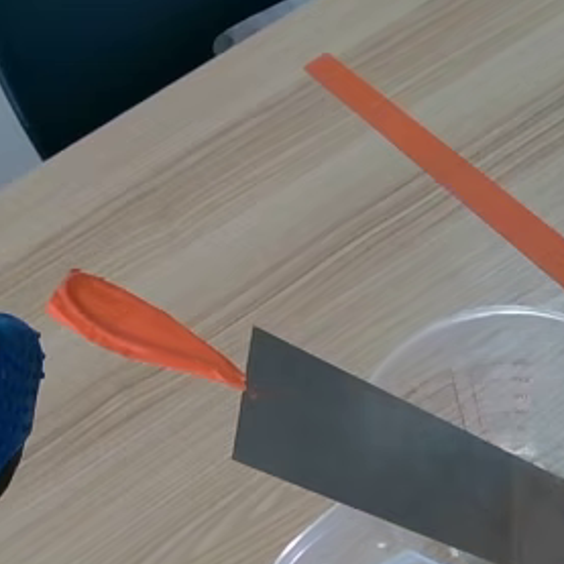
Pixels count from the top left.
Across, is the orange tag at x=141, y=324 bigger than 3 cm? Return a boolean.
false

how long is the thing, the orange tag at x=141, y=324
It's about 6 cm long.

Next, the distance between the orange tag at x=141, y=324 and the grey metal strip at x=400, y=469.
About 9 cm, straight-line.

camera to the grey metal strip at x=400, y=469 distance pls
Close to 25 cm.

